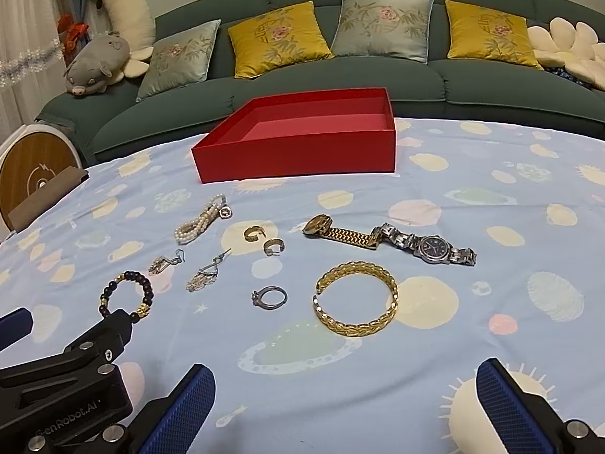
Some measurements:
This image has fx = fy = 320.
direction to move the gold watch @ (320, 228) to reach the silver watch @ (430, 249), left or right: right
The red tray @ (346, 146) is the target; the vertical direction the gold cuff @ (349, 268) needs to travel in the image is up.
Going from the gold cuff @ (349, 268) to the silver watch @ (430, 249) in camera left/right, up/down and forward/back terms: 6.2 cm right, 1.4 cm up and 0.1 cm forward.
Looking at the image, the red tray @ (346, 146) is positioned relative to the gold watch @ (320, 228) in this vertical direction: up.
